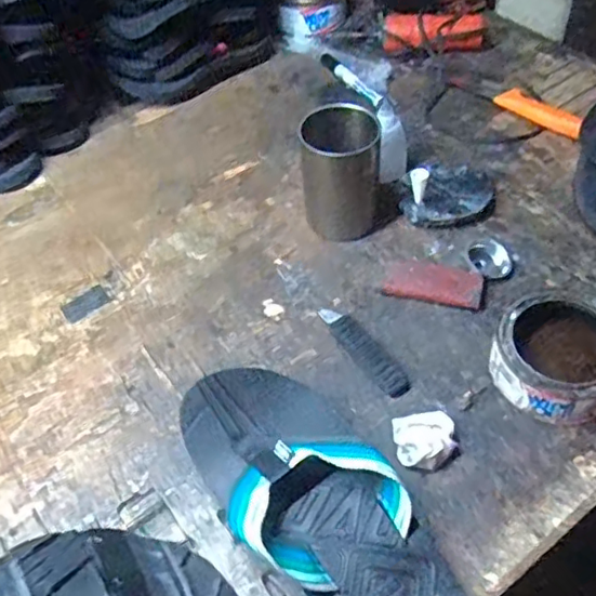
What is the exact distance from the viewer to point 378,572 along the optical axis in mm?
418

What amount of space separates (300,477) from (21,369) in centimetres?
29.4

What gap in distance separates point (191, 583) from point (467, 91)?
2.285 feet

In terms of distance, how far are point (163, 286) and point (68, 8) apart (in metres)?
0.32

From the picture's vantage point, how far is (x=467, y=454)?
492mm

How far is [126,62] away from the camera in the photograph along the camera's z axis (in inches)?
31.36

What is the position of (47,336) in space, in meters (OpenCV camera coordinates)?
(-0.235, 0.037, 0.612)

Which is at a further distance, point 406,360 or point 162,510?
point 406,360

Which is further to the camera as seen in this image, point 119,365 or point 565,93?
point 565,93

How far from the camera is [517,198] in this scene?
67.8cm

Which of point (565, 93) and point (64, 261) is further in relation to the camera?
point (565, 93)

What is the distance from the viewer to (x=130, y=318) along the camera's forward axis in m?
0.62

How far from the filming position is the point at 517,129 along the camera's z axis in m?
0.75

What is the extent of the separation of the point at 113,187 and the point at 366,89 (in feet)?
1.10

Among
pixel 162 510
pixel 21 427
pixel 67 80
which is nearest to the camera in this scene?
pixel 162 510

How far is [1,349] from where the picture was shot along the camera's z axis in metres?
0.61

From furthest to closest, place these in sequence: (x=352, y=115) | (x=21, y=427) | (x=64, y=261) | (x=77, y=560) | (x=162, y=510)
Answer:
(x=64, y=261), (x=352, y=115), (x=21, y=427), (x=162, y=510), (x=77, y=560)

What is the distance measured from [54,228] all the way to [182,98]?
261mm

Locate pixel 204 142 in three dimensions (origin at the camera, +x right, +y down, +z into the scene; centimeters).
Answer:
(-11.2, -18.9, 79.4)

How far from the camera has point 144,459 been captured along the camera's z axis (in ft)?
1.70

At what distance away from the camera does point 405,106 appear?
804mm

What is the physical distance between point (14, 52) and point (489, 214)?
0.52 metres

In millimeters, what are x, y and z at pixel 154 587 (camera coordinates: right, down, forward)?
(-64, 129, 285)
